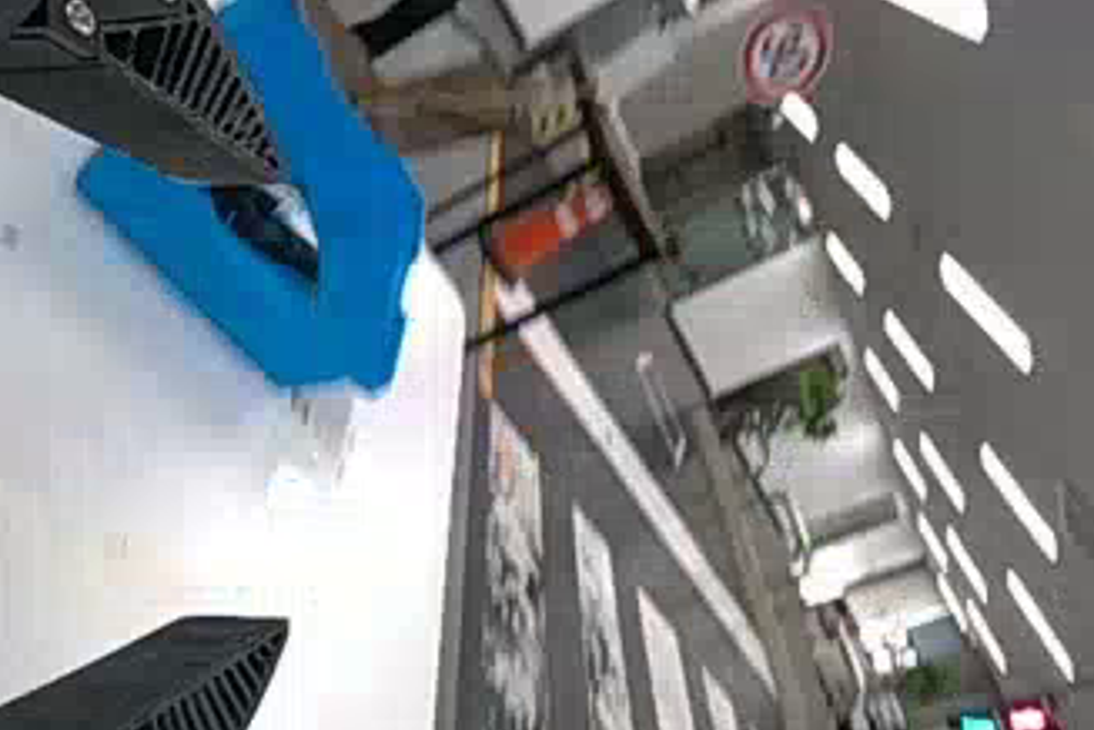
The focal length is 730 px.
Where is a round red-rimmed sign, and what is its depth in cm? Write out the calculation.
Location: (787, 38)
Opposite edges: (744, 55), (828, 55)
Apparent span = 828 - 744 = 84 px
True span ≈ 39.6 cm
Distance from the camera = focal length * true span / apparent span = 730 * 39.6 / 84 = 344.1 cm
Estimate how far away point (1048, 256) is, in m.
3.93
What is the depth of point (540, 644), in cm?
256.3
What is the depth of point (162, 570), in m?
0.36
